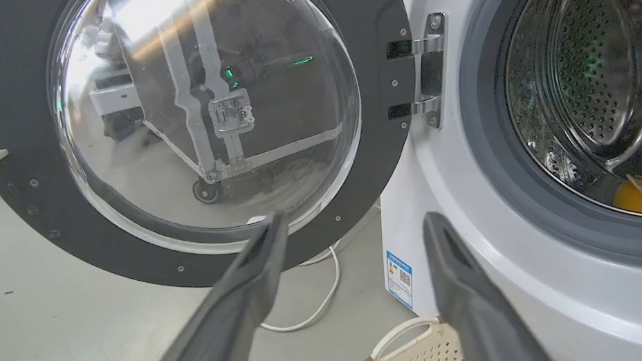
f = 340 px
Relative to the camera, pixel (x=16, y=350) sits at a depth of 0.723 metres.
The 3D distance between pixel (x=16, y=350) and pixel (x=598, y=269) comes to 1.065 metres.
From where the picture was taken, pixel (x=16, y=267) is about 1.017 metres away.
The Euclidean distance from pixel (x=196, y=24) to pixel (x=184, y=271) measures 0.277 metres.
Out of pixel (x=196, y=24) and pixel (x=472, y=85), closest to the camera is pixel (x=196, y=24).
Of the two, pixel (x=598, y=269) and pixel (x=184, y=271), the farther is pixel (x=184, y=271).
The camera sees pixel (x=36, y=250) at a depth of 1.095 metres.
